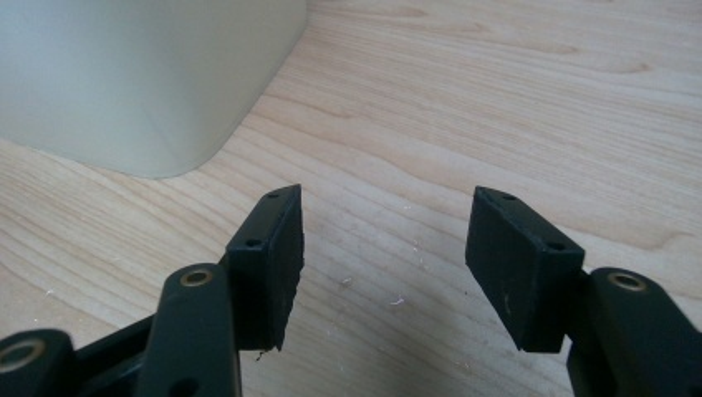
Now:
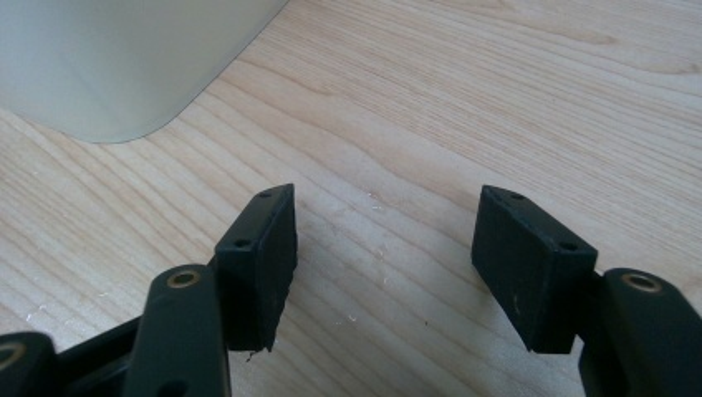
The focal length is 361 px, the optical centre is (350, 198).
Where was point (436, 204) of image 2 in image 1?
[456, 198]
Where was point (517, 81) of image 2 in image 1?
[504, 91]
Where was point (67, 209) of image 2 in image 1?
[141, 237]
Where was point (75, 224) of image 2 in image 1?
[151, 248]
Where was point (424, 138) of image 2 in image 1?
[436, 145]
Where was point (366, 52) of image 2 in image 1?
[374, 78]
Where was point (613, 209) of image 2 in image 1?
[598, 186]
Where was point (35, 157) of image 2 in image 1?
[103, 196]
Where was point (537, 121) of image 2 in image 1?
[526, 122]
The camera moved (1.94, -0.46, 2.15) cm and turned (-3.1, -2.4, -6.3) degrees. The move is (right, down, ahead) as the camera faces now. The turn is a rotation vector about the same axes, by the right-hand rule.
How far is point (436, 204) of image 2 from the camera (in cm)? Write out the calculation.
Match in image 1: (456, 198)
Lens distortion: small
Corrected for the turn = (456, 198) rotated by (3.1, 2.4, 6.3) degrees = (473, 191)
Shift in x = 473 - 436 = 37 px
Pixels from centre = 473 - 350 = 123 px
Depth = (focal length * move right - pixels from centre * move ahead) / shift = (361 * 1.94 - 123 * 2.15) / 37 = (700.34 - 264.45) / 37 = 435.89 / 37 = 11.8 cm
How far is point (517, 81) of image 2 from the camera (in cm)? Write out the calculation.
Match in image 1: (504, 91)
Lens distortion: small
Corrected for the turn = (504, 91) rotated by (3.1, 2.4, 6.3) degrees = (537, 86)
Shift in x = 537 - 517 = 20 px
Pixels from centre = 537 - 350 = 187 px
Depth = (focal length * move right - pixels from centre * move ahead) / shift = (361 * 1.94 - 187 * 2.15) / 20 = (700.34 - 402.05) / 20 = 298.29 / 20 = 14.9 cm
